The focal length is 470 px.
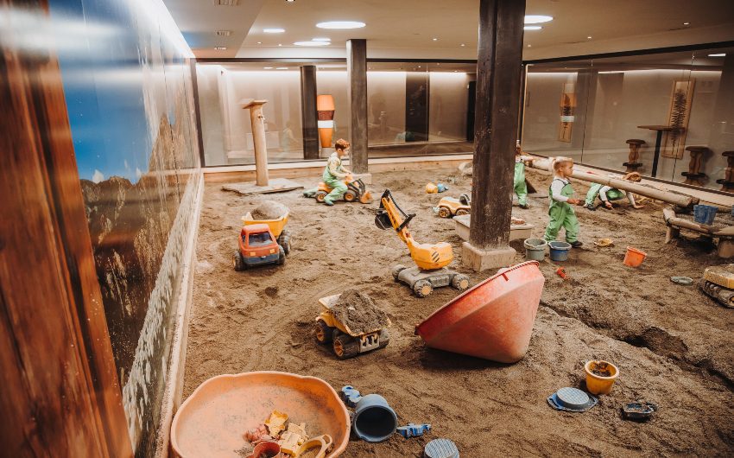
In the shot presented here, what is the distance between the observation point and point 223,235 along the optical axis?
7910 mm

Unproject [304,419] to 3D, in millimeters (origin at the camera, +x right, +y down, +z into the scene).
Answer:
(-370, 1124, 2754)

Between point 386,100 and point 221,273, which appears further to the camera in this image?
point 386,100

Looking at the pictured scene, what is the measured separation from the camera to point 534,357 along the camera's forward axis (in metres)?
4.14

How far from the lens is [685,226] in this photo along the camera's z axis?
6613 mm

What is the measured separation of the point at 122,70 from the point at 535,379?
12.0ft

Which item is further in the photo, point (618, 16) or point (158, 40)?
point (618, 16)

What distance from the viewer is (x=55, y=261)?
45.1 inches

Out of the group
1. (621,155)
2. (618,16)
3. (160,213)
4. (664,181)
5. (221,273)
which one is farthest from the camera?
(621,155)

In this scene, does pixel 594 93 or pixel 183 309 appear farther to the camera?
pixel 594 93

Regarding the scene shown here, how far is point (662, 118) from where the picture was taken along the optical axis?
12.3 metres

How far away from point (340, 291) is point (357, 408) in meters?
2.47

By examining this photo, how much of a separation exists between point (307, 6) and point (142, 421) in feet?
21.7

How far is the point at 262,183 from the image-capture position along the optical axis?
1191cm

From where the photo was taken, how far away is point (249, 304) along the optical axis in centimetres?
532

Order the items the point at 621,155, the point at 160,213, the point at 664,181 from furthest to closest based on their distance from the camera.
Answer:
the point at 621,155 > the point at 664,181 > the point at 160,213

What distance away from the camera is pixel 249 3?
228 inches

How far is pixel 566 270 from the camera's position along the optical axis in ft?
20.2

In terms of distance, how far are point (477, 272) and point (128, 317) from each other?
16.0ft

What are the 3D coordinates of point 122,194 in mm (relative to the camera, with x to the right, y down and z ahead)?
(-1128, -157, 2150)

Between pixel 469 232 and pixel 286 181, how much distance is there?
7.00 meters

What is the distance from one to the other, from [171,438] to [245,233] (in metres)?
4.09

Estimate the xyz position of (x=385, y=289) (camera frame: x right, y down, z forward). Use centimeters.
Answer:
(22, 74, 565)
